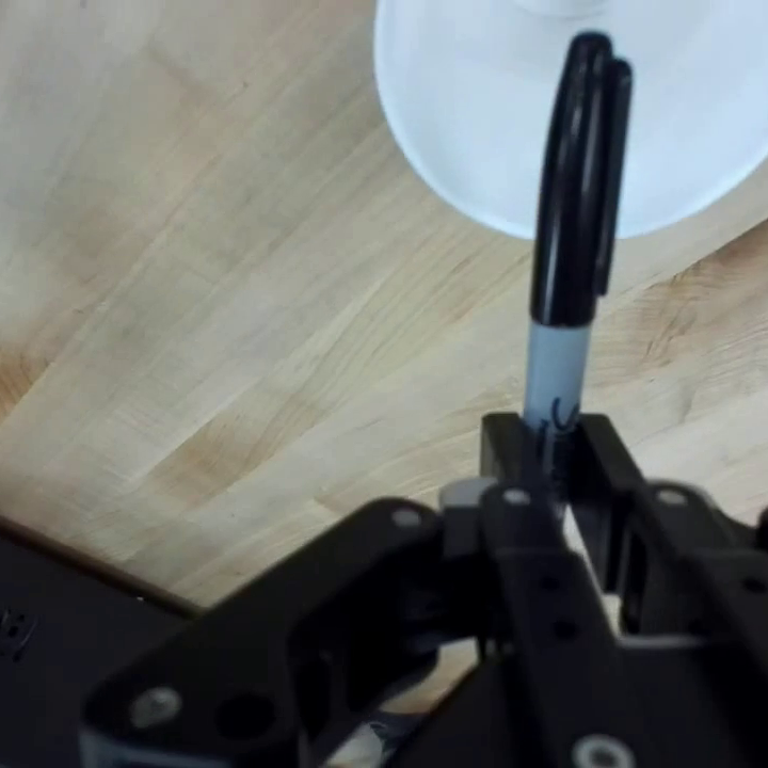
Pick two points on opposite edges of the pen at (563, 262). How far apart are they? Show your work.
Actual size: about 1.4 cm
Edge pixels: (535, 259), (609, 268)
Size in the image = sqrt((609 - 535)^2 + (268 - 259)^2) = 75 px
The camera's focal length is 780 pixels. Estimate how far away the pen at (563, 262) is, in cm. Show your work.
Depth = focal length * actual size / size in the image = 780 * 1.4 / 75 = 14.6 cm
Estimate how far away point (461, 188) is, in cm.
18.8
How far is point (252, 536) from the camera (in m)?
0.53
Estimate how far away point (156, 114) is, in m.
0.30
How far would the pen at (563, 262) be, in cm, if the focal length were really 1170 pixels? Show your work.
Depth = focal length * actual size / size in the image = 1170 * 1.4 / 75 = 21.8 cm
